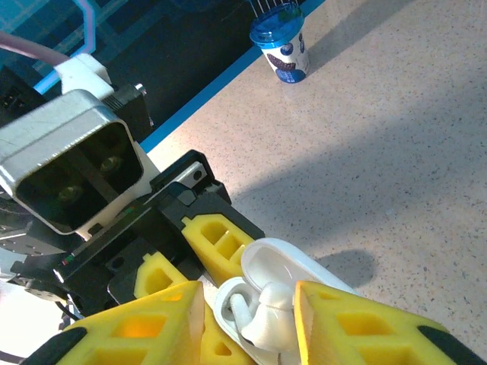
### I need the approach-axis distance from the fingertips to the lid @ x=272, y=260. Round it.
2 cm forward.

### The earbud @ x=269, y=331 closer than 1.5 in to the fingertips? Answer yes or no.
Yes

